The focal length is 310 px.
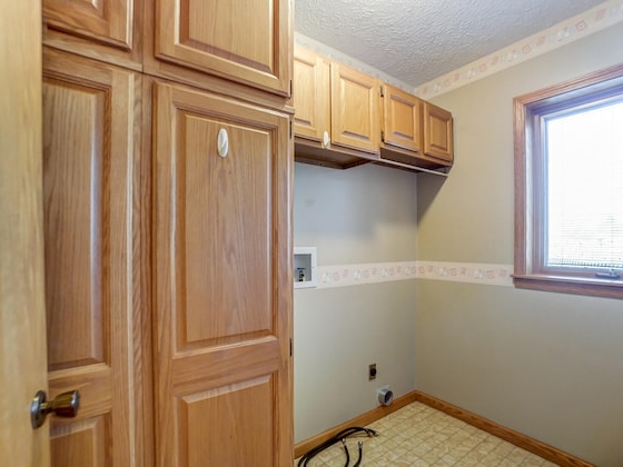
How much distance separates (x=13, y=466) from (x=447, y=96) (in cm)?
281

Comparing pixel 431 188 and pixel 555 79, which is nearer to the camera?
pixel 555 79

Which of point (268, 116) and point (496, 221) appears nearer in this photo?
point (268, 116)

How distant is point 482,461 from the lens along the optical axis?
1810 millimetres

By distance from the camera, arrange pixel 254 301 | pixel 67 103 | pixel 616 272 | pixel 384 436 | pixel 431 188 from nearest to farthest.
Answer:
pixel 67 103, pixel 254 301, pixel 616 272, pixel 384 436, pixel 431 188

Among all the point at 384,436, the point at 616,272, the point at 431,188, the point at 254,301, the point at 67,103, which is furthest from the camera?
the point at 431,188

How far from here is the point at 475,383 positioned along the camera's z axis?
2172mm

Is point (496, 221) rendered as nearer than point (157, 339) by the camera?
No

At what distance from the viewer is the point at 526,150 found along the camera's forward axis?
195 centimetres

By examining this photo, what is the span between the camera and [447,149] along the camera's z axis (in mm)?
2257

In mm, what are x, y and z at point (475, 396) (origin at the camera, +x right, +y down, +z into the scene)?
(1165, 1156, 2168)

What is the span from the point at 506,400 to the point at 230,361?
6.55 feet

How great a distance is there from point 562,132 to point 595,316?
3.69 feet

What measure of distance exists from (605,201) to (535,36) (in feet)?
3.59

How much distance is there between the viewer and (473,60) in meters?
2.17

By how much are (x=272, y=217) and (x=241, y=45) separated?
21.8 inches

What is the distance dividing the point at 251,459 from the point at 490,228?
6.46 ft

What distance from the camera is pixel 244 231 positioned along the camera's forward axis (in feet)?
3.22

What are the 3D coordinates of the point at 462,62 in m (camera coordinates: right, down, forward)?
(1.09, -1.23, 2.20)

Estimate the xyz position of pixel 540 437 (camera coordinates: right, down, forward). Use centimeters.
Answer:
(140, 125, 186)

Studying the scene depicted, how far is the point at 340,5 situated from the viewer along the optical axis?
1.66m

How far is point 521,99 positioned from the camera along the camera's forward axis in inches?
76.9

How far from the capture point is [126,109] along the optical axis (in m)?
0.81
